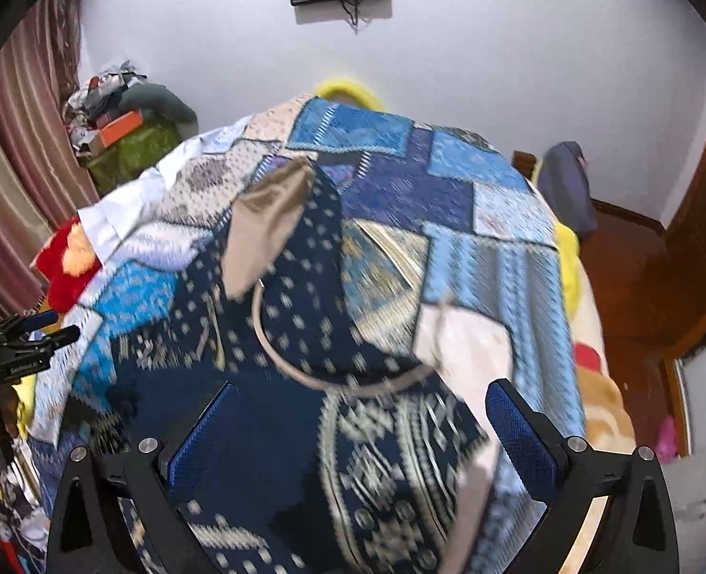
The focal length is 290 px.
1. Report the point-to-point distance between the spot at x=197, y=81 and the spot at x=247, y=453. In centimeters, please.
approx. 172.7 cm
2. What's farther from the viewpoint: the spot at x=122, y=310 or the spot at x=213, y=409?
the spot at x=122, y=310
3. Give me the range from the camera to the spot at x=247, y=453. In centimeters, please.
approx. 21.4 cm
